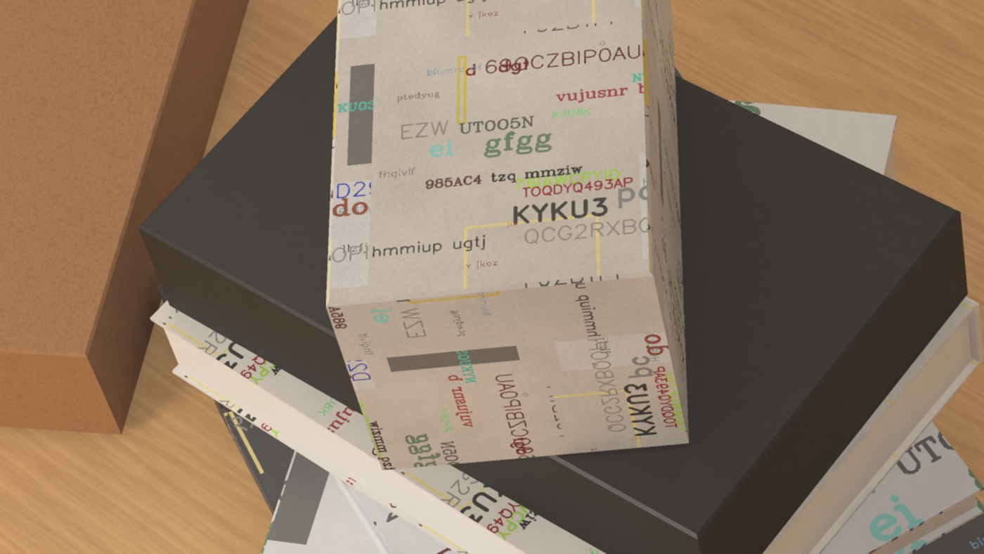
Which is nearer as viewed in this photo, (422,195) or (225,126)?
(422,195)

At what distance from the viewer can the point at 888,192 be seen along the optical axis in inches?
33.12

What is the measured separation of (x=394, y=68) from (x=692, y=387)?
104 millimetres

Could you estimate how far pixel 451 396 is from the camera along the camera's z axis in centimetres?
79.1

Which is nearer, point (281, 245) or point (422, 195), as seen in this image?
point (422, 195)

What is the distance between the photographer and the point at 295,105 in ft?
2.918

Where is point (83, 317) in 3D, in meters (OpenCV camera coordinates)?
(-0.114, 0.011, 0.962)

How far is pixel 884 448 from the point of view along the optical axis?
0.862m

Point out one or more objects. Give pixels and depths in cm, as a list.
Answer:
- box (507, 227): 76.7 cm

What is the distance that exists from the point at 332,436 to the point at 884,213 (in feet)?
0.502

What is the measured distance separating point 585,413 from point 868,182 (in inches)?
4.00

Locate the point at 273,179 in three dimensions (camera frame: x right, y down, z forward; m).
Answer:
(-0.056, -0.025, 0.876)

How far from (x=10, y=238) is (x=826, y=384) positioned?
278 mm

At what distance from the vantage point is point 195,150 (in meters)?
1.034

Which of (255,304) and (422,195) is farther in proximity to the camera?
(255,304)

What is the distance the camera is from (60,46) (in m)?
1.024

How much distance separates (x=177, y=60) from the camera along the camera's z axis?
1.014 meters

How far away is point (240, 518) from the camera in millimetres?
964
